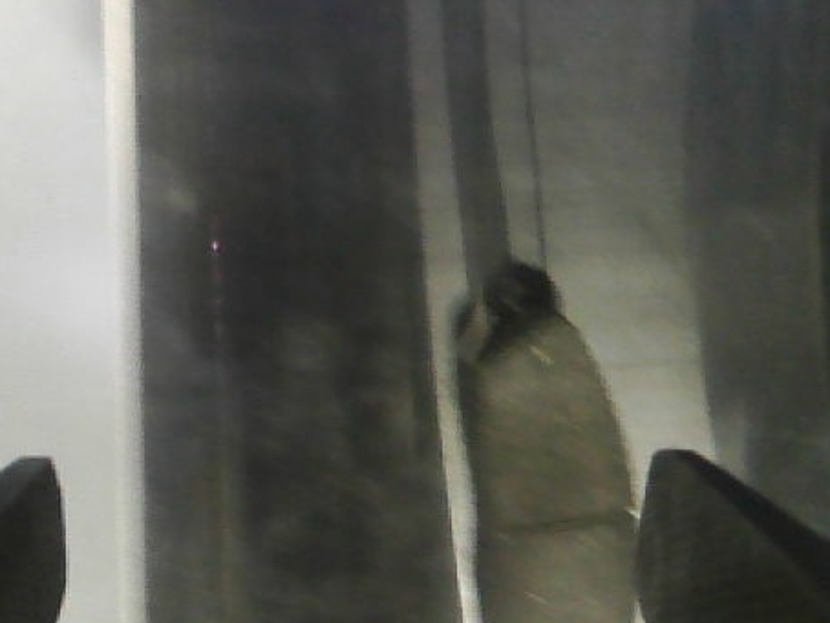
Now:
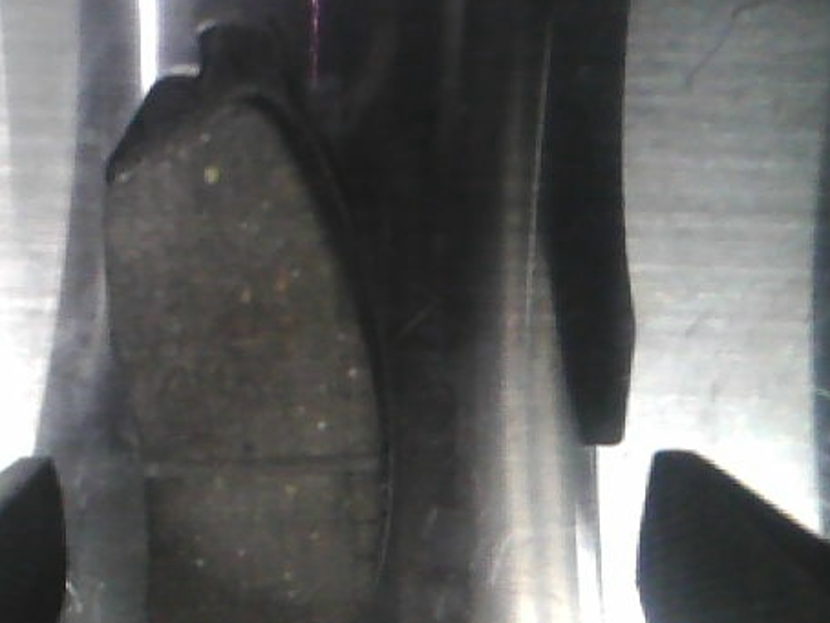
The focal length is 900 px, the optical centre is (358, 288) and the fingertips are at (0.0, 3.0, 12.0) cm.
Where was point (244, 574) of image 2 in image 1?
[560, 602]
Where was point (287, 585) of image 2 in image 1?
[588, 607]
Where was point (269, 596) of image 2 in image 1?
[577, 616]
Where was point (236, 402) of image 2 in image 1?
[554, 486]
